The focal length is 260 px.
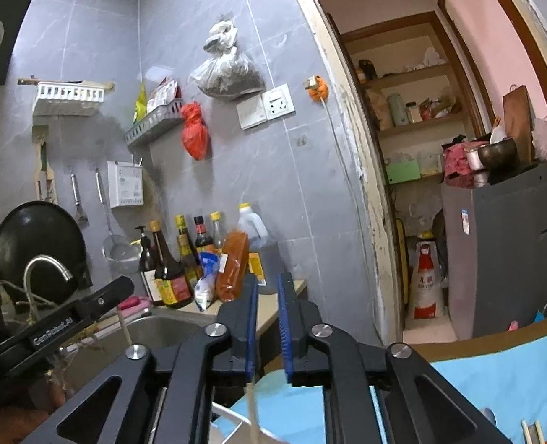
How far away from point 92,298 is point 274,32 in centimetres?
79.7

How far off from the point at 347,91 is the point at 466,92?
146.2cm

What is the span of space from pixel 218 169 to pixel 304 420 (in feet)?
2.402

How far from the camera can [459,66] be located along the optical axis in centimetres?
123.0

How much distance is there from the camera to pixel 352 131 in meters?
0.610

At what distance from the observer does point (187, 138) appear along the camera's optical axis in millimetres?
736

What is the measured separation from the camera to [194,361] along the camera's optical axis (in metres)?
0.065

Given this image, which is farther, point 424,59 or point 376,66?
point 376,66

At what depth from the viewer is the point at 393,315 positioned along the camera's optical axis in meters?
0.653

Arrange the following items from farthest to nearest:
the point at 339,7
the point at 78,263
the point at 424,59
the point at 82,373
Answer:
the point at 339,7 > the point at 424,59 > the point at 78,263 > the point at 82,373

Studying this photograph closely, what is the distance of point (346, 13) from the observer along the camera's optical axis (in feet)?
4.916

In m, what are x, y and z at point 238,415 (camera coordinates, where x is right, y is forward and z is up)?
(-0.022, 0.137, -0.132)

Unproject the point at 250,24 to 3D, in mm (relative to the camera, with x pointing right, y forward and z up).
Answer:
(-67, 647, 634)

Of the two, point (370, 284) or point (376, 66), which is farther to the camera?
point (376, 66)

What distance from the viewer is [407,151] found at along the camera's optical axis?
169.7cm

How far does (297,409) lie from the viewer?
24.5 cm

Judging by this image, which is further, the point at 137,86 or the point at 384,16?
the point at 384,16

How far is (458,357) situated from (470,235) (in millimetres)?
861

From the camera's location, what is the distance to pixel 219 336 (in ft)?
0.252

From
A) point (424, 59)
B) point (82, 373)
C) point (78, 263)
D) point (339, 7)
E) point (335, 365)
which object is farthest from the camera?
point (339, 7)

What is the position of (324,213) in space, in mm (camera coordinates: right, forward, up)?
(135, 682, 22)

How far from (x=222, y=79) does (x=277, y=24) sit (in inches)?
10.04

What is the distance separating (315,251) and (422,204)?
1.340 m
